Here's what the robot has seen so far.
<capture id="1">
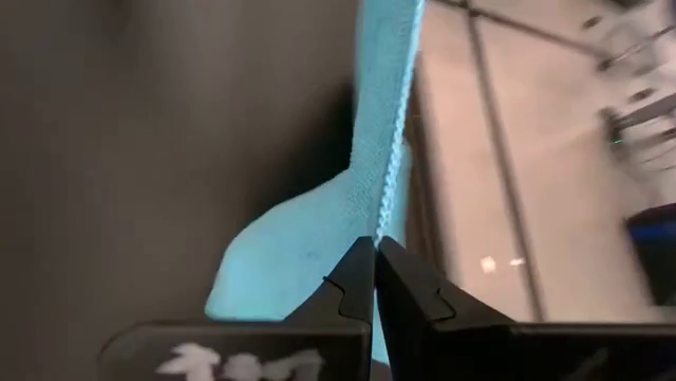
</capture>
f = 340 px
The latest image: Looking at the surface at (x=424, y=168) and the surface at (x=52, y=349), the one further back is the surface at (x=424, y=168).
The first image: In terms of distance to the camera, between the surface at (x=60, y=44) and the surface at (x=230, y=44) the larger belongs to the surface at (x=230, y=44).
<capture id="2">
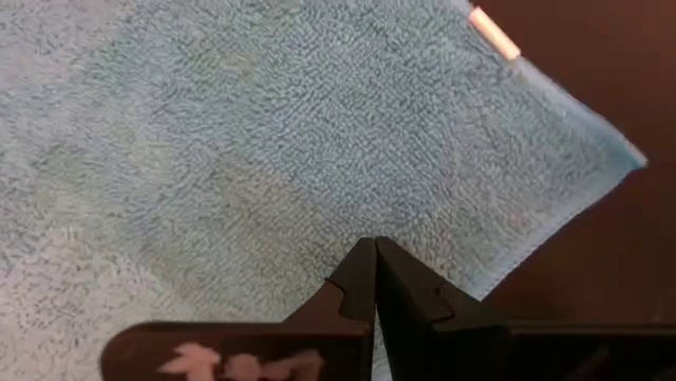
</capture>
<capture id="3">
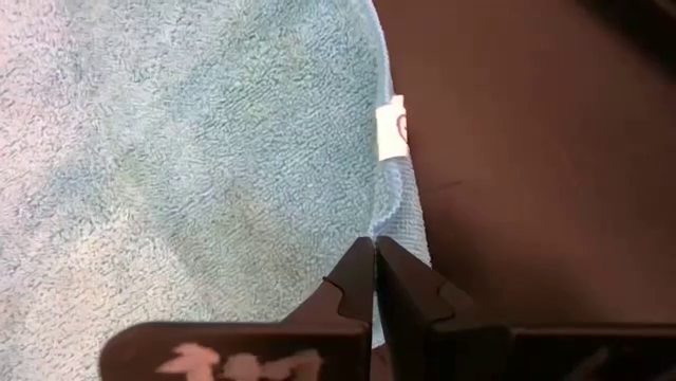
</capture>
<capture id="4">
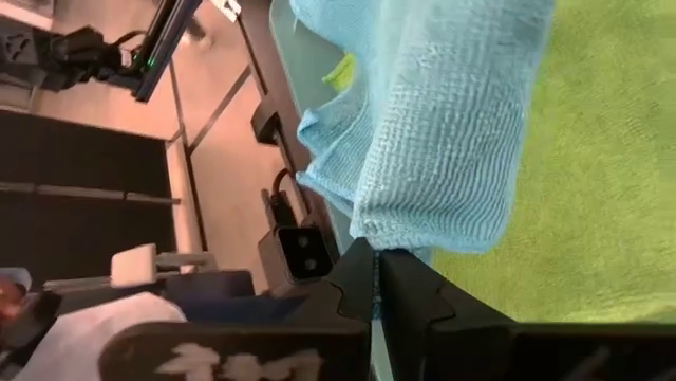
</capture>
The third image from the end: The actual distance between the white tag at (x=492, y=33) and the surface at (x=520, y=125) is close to 1.3 inches.
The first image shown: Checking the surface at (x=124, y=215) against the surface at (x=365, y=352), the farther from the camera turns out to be the surface at (x=124, y=215).
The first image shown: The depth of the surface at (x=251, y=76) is 11.6 inches.
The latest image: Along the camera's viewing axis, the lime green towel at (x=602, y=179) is 5.0 inches out.
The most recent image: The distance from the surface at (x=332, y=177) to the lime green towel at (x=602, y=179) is 4.3 inches.
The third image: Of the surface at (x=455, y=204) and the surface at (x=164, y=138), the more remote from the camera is the surface at (x=164, y=138).
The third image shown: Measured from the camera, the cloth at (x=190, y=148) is 6.6 inches away.
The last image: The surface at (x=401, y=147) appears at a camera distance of 3.9 inches.
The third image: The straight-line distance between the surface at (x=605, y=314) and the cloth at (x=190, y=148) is 7.4 inches.
